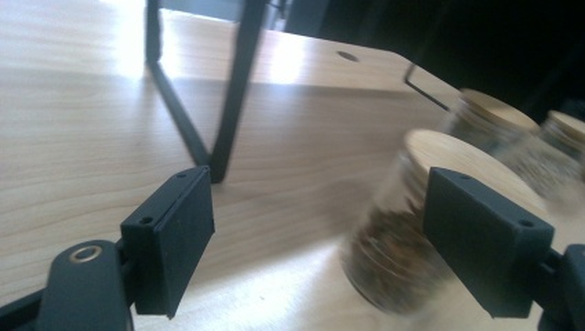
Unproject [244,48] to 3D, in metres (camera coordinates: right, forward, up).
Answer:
(-0.024, 0.148, 0.058)

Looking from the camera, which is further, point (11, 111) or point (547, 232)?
point (11, 111)

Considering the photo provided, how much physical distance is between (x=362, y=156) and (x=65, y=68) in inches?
10.92

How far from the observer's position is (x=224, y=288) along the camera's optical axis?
0.150m

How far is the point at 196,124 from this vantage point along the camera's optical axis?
0.825ft

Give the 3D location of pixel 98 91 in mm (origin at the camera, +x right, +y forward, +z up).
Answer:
(-160, 245, 61)

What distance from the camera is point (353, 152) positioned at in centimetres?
29.7

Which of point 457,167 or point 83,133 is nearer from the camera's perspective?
point 457,167

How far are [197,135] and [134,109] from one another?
5.7 cm

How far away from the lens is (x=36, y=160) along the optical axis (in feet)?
0.569

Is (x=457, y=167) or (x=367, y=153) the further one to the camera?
(x=367, y=153)

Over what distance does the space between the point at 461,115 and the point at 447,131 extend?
2.0 centimetres

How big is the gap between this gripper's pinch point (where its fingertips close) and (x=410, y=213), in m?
0.051

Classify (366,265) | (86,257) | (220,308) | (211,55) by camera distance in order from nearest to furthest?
1. (86,257)
2. (220,308)
3. (366,265)
4. (211,55)

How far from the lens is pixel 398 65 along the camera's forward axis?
66.2 cm

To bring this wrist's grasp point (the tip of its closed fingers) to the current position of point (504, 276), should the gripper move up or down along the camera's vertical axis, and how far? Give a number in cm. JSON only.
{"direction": "down", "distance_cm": 1.8}

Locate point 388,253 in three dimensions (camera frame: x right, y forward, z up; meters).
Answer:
(0.049, 0.154, -0.045)

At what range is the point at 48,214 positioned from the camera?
5.95 inches

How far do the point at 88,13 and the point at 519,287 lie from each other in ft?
1.551

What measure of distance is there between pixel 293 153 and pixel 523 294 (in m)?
0.205

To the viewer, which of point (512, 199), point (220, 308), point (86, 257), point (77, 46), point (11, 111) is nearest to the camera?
point (86, 257)

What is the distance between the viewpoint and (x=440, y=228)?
9.3cm

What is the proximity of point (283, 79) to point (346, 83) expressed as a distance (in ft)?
0.381

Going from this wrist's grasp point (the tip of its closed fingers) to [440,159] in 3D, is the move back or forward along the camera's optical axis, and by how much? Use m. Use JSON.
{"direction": "forward", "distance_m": 0.028}

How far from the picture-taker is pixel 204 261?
0.520ft

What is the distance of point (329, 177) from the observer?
0.253 m

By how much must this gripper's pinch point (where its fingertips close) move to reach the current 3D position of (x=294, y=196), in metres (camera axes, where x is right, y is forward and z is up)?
(-0.008, 0.106, -0.015)
